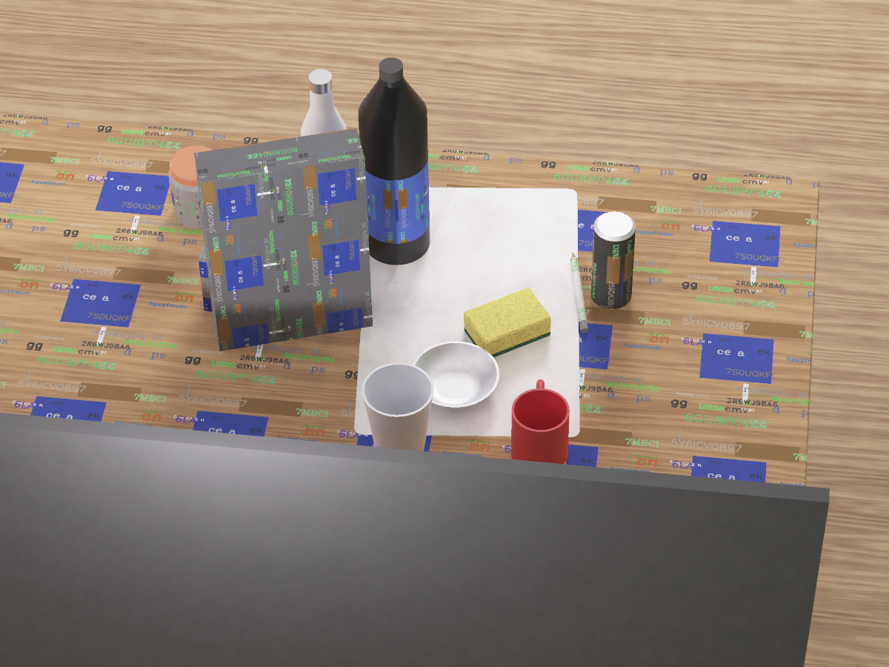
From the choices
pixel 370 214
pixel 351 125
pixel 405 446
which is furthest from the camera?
pixel 351 125

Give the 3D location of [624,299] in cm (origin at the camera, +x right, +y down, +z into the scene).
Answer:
(23.4, -4.5, 334.6)

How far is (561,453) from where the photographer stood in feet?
10.365

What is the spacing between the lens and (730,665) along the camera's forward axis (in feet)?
10.011

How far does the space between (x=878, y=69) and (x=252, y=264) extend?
5.951 feet

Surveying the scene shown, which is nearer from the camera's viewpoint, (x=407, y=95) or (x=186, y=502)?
(x=186, y=502)

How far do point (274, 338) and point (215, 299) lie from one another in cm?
11.2

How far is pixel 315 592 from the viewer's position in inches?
120.19

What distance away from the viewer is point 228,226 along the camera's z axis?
3.158 meters

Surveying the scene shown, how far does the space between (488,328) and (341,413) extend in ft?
0.721

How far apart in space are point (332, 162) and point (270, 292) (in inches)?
8.81

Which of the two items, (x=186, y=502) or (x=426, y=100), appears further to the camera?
(x=426, y=100)

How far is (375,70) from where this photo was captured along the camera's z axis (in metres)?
4.676

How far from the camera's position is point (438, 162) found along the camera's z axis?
355.1 cm

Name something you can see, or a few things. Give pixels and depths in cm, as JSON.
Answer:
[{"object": "mug", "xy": [540, 426], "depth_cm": 320.8}, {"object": "pen", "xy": [578, 294], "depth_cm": 336.3}]

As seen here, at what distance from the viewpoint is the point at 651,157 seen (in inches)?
177.57

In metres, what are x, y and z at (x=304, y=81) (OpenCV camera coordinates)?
(-0.253, -0.455, 4.657)

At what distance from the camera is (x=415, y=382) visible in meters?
3.165
